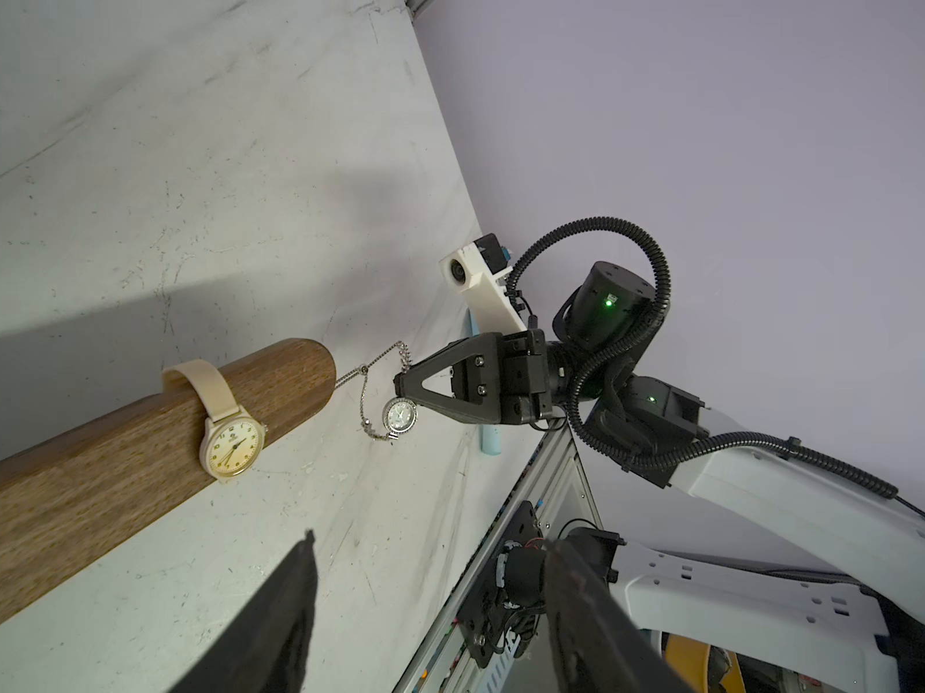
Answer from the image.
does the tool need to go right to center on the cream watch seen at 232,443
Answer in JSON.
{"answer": false}

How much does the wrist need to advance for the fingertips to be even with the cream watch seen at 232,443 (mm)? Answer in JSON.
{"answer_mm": 98}

